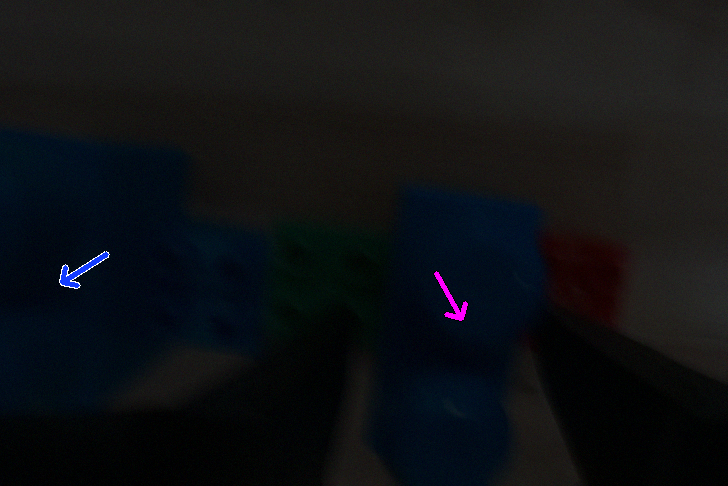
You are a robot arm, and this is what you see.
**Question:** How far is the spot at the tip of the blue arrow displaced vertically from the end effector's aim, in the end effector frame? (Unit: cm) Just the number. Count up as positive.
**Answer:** 1.6

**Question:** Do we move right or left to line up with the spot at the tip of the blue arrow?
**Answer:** left

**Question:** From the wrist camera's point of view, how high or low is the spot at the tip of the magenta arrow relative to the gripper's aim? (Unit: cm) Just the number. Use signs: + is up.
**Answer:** 1.3

